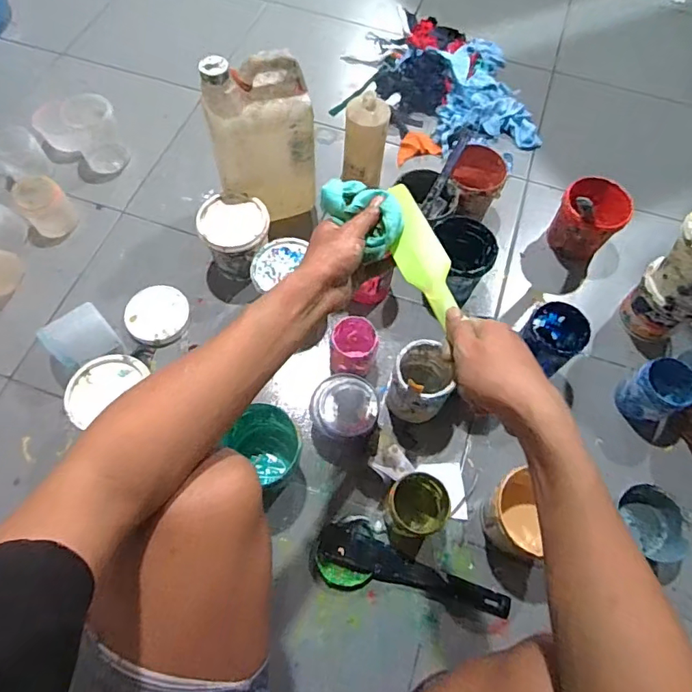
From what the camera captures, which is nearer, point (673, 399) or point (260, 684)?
point (260, 684)

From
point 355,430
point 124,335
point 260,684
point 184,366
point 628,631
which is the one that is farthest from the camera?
point 124,335

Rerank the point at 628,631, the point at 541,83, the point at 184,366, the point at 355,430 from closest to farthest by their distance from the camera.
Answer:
the point at 628,631, the point at 184,366, the point at 355,430, the point at 541,83

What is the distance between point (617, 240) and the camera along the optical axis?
1070mm

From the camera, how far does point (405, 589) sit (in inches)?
29.52

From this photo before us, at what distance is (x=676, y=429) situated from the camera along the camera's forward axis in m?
0.855

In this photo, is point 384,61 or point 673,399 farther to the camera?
point 384,61

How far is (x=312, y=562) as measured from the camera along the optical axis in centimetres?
75.8

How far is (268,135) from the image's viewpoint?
82.2 centimetres

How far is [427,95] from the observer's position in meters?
1.199

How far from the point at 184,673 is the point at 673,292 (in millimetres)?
885

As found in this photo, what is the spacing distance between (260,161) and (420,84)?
1.882 ft

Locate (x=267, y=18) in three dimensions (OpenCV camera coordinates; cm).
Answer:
(-21.8, -91.2, 136.4)

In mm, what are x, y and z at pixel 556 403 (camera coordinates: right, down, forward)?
(154, 42, 358)

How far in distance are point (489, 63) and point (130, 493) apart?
4.406 feet

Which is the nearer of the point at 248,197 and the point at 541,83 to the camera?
the point at 248,197

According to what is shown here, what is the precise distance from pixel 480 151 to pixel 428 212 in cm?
19.8

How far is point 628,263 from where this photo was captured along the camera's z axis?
101.7 cm

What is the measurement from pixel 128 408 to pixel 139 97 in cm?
108.9

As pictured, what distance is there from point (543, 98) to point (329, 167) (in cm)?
58.3

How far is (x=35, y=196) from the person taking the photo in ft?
3.191

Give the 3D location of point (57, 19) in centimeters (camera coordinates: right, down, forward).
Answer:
(-81.3, -92.1, 138.1)

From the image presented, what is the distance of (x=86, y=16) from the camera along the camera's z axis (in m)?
1.383
